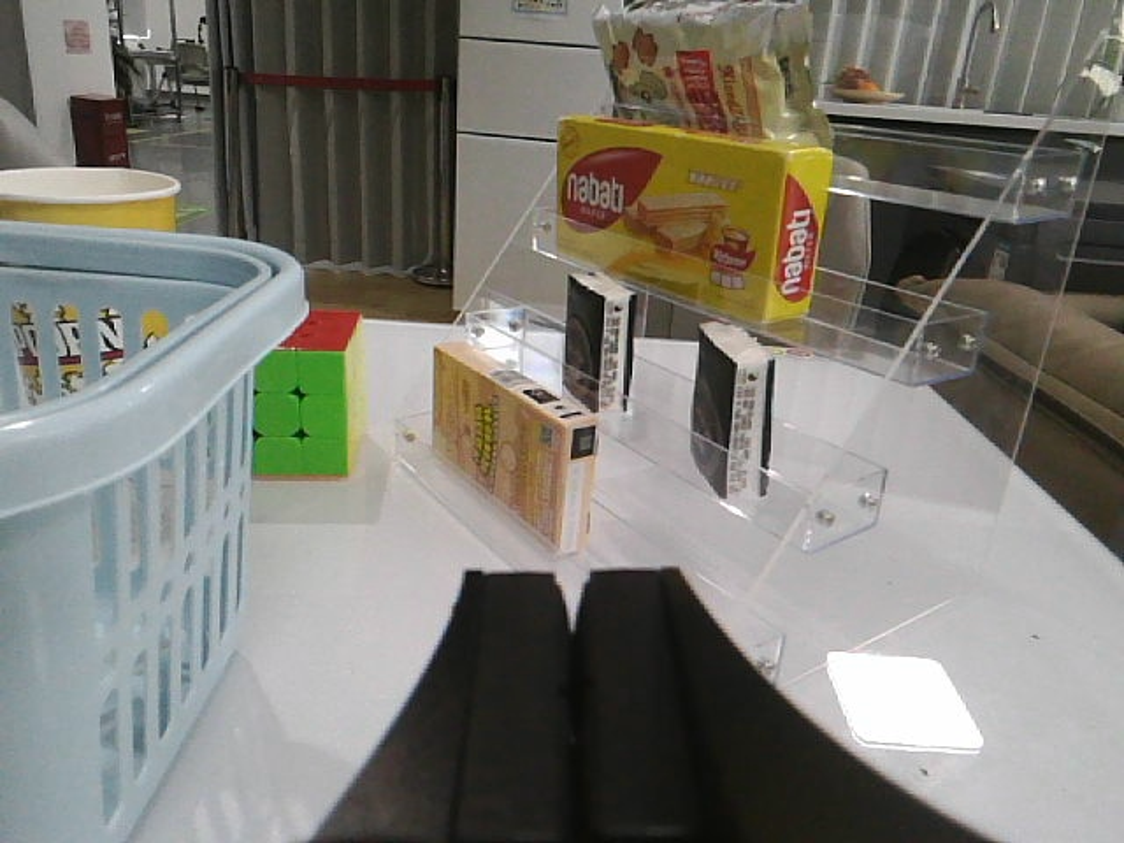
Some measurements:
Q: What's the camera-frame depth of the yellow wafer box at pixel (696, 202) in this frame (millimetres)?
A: 485 millimetres.
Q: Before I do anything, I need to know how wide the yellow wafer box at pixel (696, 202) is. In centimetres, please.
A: 9.2 centimetres.
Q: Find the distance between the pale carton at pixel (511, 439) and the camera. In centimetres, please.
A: 51.7 centimetres.
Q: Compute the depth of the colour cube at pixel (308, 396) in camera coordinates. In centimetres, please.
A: 55.3 centimetres.
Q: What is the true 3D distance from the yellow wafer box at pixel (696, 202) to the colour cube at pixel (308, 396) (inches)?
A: 10.6 inches.
